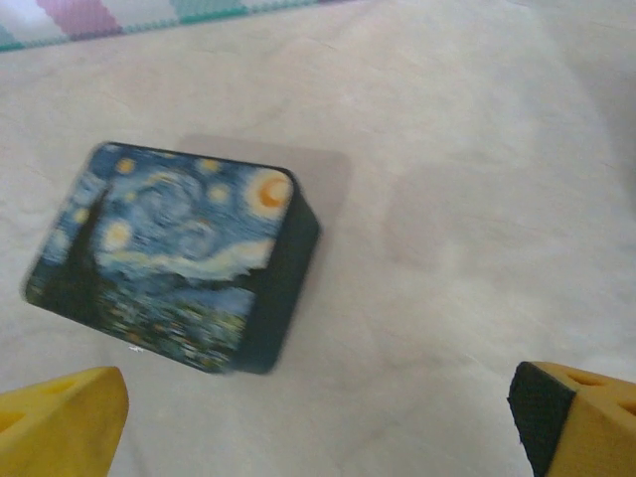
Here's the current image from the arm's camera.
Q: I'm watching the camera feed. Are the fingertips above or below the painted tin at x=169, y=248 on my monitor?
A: Below
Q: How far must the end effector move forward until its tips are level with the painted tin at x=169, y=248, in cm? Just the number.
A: 14.9
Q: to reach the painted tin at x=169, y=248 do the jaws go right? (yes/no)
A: No
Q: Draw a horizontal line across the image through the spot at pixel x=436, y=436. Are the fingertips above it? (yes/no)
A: Yes
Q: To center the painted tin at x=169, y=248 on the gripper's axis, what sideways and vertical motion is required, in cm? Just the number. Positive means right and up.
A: -9.3, -4.1
